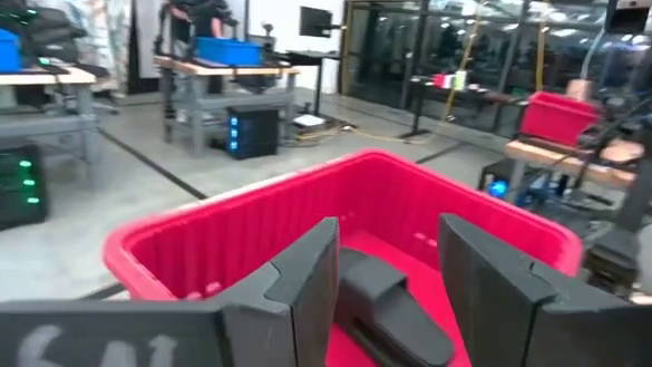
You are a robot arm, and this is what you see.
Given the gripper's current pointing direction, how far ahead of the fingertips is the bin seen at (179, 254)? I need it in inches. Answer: Around 11.6 inches to go.
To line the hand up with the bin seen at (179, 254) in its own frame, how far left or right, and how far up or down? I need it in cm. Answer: It's 23.9 centimeters left and 20.2 centimeters down in the gripper's frame.
